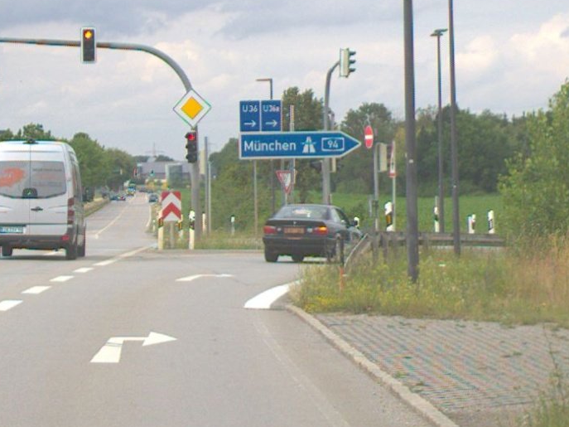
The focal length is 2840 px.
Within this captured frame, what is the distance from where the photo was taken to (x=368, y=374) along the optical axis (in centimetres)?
2464

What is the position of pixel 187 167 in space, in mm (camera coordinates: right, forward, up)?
(-2543, 74367, 1202)

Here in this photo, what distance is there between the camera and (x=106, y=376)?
78.5 feet

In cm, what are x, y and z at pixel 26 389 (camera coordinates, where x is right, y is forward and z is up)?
(-204, 2243, -138)

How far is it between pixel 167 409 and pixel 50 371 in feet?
14.9

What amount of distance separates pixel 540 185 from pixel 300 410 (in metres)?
26.3

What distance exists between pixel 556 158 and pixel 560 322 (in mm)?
14551

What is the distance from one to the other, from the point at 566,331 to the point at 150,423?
11815 mm

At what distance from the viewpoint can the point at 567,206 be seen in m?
46.1

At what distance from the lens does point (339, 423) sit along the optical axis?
1925 cm

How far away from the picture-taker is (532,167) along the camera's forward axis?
151 ft

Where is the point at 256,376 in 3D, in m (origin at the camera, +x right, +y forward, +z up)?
(-0.24, 24.18, -1.38)

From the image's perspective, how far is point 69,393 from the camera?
858 inches

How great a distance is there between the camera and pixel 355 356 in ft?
89.4

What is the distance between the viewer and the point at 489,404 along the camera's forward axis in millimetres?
20220

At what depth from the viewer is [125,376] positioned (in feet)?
78.7
